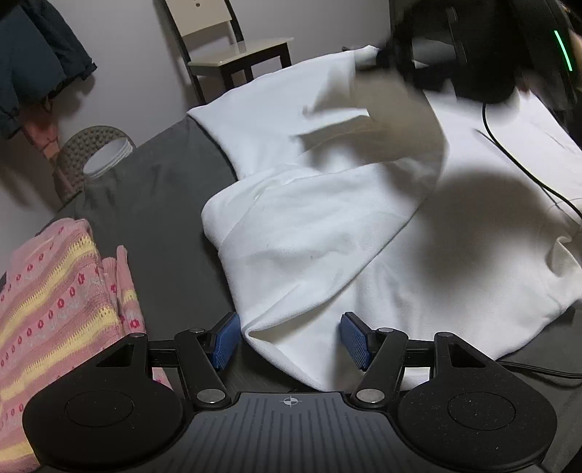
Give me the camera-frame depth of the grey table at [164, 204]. ~0.265 m
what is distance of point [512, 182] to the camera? ~0.204 m
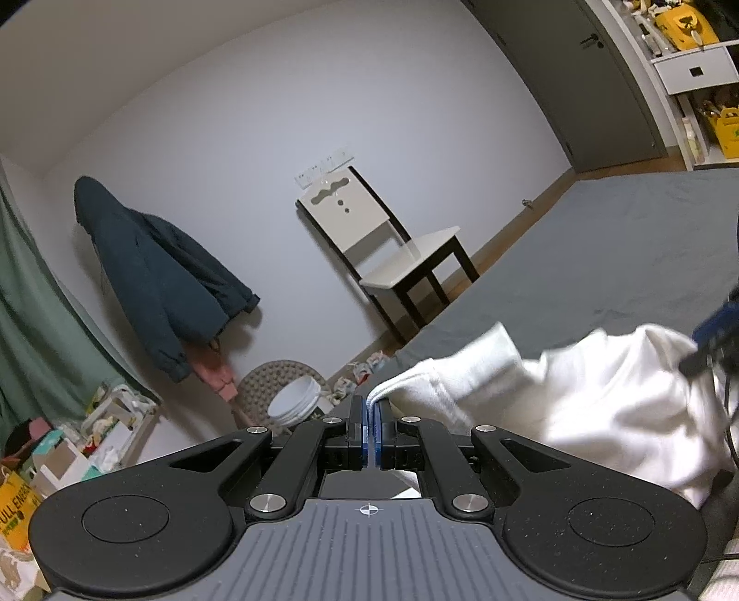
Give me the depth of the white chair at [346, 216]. ~1.695 m
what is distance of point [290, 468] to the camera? ~0.077 m
